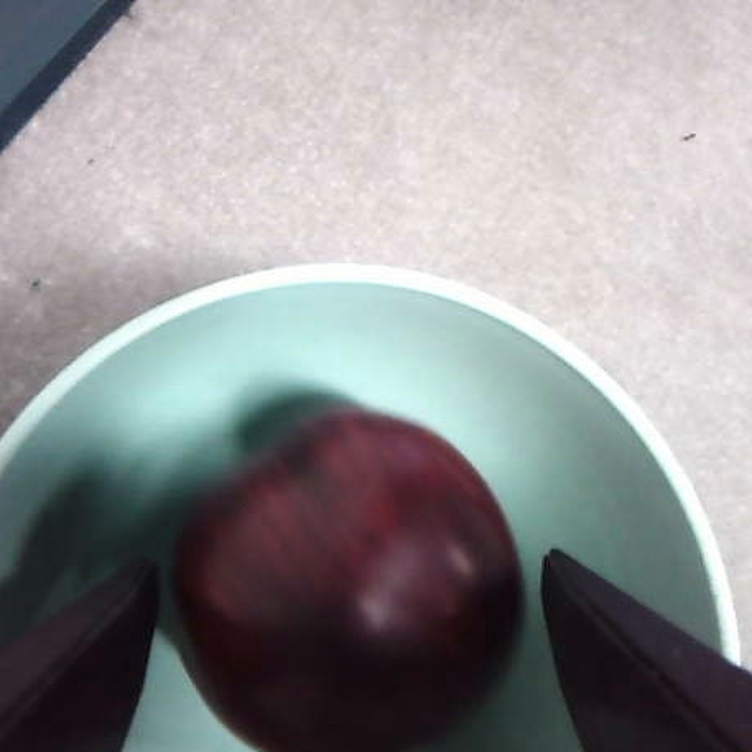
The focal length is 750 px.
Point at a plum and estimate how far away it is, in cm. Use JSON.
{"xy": [349, 583], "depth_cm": 10.3}
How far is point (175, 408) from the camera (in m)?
0.140
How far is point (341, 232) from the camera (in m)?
0.191
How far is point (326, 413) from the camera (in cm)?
12.7
